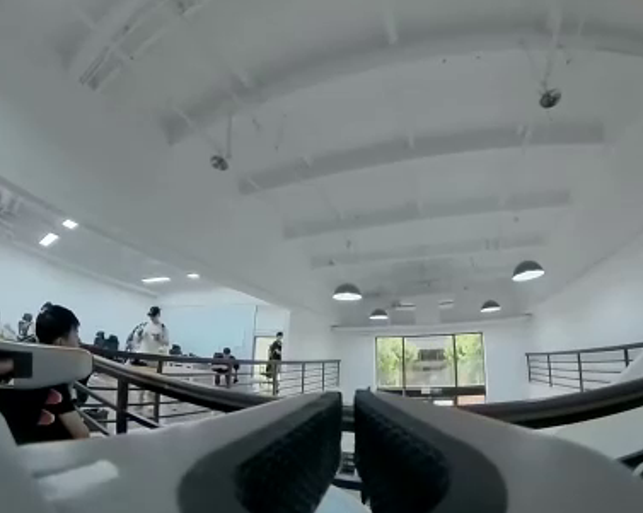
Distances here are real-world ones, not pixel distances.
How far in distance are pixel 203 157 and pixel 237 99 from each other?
131.6 centimetres

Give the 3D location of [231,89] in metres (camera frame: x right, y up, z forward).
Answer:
(-1.087, 1.950, 2.690)

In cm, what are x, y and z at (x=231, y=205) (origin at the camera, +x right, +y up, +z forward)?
(-179.0, 100.9, 497.9)

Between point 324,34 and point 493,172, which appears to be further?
point 493,172

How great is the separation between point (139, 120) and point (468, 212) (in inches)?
221.62

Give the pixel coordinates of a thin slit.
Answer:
[352, 416]

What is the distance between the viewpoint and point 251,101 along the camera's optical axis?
9.049 ft

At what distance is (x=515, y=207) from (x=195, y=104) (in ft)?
18.226

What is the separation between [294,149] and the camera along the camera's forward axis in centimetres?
376.0

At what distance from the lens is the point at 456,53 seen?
1928 millimetres

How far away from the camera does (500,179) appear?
12.532ft

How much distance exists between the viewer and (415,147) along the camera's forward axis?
351.5cm

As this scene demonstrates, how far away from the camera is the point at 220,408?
857 millimetres

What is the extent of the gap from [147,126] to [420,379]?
970.2cm

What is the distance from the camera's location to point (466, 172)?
382.9cm

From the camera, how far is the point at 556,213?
417.7 cm

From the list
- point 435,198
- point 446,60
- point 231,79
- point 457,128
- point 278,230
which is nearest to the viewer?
point 446,60

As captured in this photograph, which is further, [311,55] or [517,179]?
[517,179]
